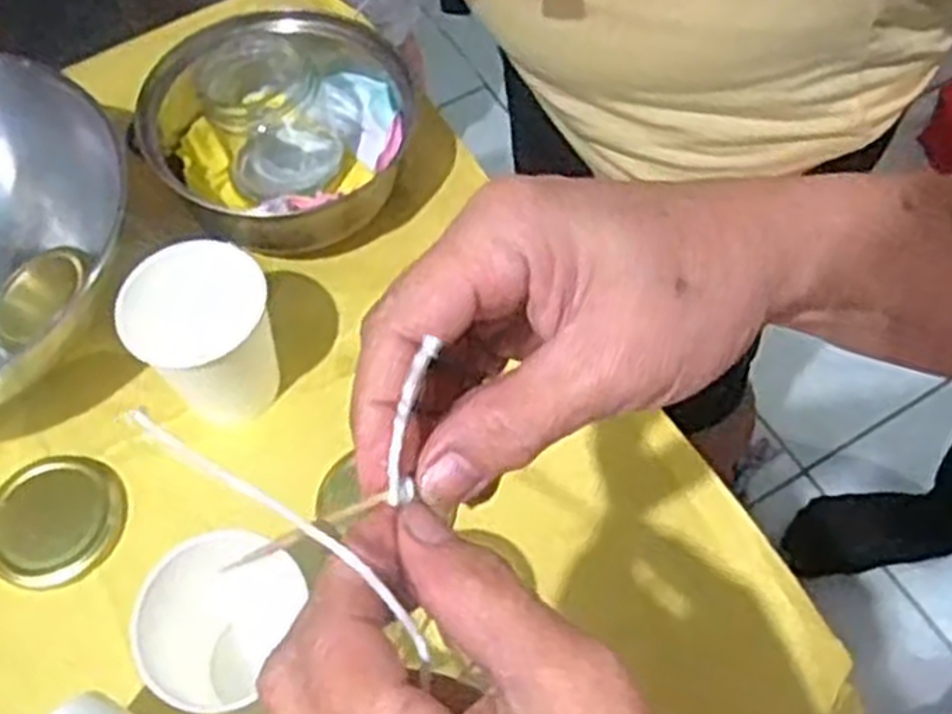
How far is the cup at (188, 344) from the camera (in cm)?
52.4
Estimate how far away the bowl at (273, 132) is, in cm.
59.3
